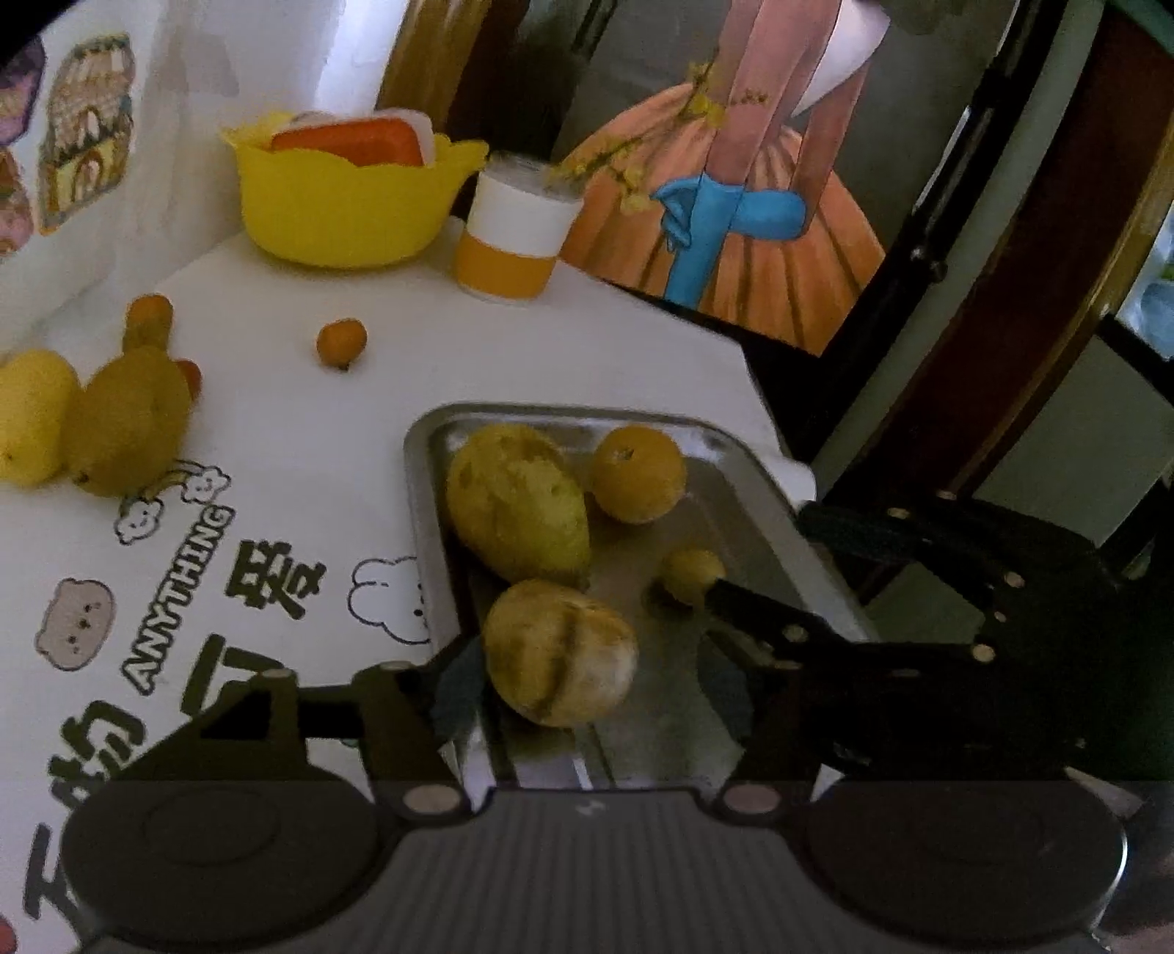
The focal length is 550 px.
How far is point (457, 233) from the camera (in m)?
0.476
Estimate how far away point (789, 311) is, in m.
0.860
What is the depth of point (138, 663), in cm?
12.9
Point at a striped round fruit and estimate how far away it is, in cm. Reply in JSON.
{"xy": [560, 649], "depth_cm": 15.5}
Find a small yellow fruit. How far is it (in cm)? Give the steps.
Pixel: (690, 573)
Opposite edges: (672, 597), (705, 550)
Size in the image = sqrt((705 - 672)^2 + (597 - 550)^2) = 57 px
Real size ≈ 2.5 cm
Depth = focal length * real size / size in the image = 550 * 2.5 / 57 = 24.1 cm
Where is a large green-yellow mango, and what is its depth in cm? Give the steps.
Pixel: (517, 503)
Opposite edges: (448, 510), (584, 500)
Size in the image = sqrt((584 - 448)^2 + (510 - 500)^2) = 136 px
Real size ≈ 5.1 cm
Depth = focal length * real size / size in the image = 550 * 5.1 / 136 = 20.6 cm
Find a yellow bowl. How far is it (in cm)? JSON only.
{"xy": [344, 205], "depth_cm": 28.5}
